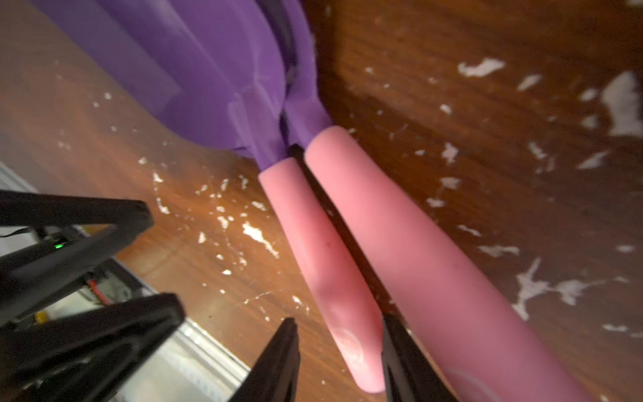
### Give me the direct distance from point (159, 200) to point (222, 349). Answer in cm.
12.6

### distance camera point (563, 14)
Answer in cm.
6.4

### What's the depth of point (357, 119) in this frame in cm?
9.5

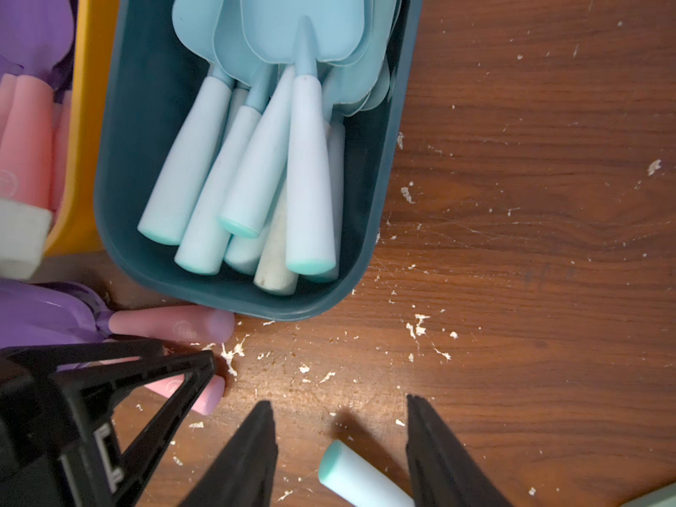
### Give me the direct distance from point (608, 441) to point (178, 200). Answer in cm.
32.8

### distance camera point (222, 174)
Answer in cm.
17.5

### What's the depth of point (608, 441) in this frame in cm?
20.8

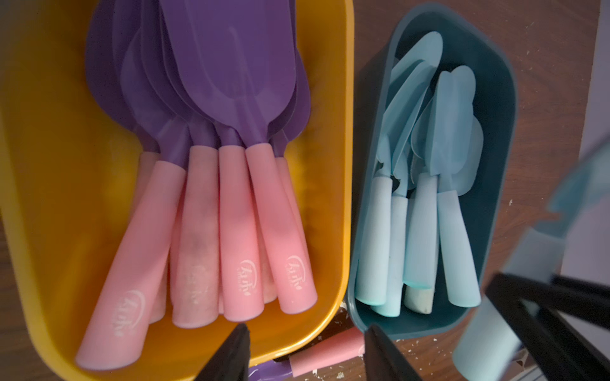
### Give me the direct distance from point (206, 12) to point (247, 250). Answer in cm.
12.6

### distance camera point (122, 210)
Answer in cm.
15.0

### What's the depth of point (247, 250) in this frame in cm?
13.3

